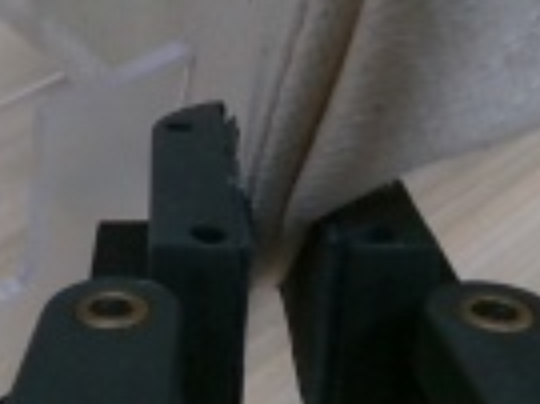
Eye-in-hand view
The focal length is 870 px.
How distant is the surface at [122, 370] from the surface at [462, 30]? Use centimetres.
4.4 cm

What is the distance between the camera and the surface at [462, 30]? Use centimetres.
8.2 cm

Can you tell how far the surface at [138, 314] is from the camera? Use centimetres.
7.5 cm

